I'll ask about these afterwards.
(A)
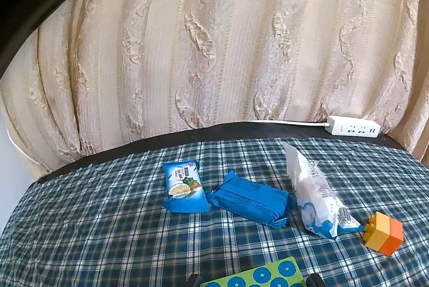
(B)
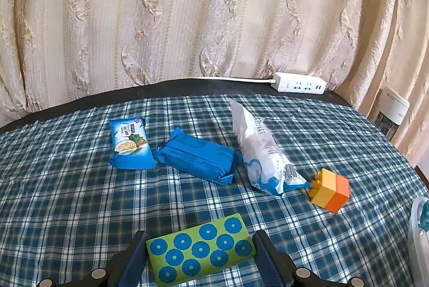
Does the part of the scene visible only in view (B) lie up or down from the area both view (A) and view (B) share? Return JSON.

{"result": "down"}

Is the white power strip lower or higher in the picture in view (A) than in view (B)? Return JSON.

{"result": "lower"}

